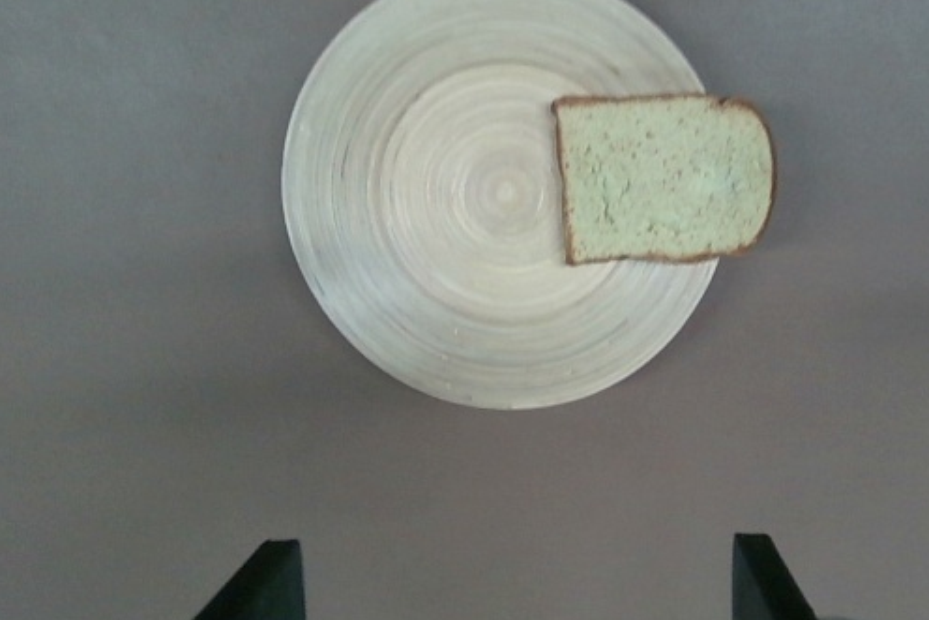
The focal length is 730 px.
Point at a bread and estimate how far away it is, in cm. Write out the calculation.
Pixel: (667, 175)
Endpoints: (563, 182), (774, 174)
Span in pixels = √((774 − 563)² + (182 − 174)²) = 211 px
Actual span ≈ 14.0 cm
Depth = focal length × actual span / span in pixels = 730 × 14.0 / 211 = 48.4 cm
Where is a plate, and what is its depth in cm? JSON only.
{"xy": [422, 182], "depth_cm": 51.8}
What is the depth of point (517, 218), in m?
0.525
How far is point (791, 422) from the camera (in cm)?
56.5
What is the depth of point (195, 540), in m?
0.589
